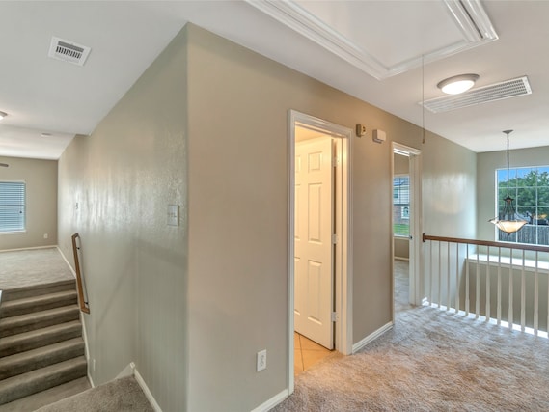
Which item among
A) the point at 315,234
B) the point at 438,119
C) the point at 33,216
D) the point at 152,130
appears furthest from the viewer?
the point at 33,216

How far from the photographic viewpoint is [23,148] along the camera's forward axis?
5.38 metres

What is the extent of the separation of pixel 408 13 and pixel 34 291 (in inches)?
251

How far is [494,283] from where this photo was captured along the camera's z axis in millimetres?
5345

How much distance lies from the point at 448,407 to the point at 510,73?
2.55 m

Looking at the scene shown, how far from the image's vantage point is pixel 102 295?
3.17m

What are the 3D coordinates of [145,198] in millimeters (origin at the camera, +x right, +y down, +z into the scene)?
(-987, -59, 2010)

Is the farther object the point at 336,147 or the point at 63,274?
the point at 63,274

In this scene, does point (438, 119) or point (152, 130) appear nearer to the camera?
point (152, 130)

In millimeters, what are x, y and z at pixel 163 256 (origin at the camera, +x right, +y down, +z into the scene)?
(-738, 332, 1755)

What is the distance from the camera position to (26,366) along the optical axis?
3.81 meters

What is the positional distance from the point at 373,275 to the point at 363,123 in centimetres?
154

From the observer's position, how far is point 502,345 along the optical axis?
2.81 meters

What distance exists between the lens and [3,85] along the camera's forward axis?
2.17 meters

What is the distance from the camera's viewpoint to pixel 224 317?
1.64 m

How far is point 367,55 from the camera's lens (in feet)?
6.20

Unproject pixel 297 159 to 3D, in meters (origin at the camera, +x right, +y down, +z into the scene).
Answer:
(0.25, -0.52, 3.03)

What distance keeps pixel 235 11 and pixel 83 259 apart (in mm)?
4429

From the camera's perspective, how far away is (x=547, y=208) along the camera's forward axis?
18.0 feet

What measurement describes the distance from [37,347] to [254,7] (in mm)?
5650

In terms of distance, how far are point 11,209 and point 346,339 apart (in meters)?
8.80

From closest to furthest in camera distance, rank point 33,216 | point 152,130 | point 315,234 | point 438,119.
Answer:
point 152,130
point 315,234
point 438,119
point 33,216

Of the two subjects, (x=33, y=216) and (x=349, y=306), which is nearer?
(x=349, y=306)
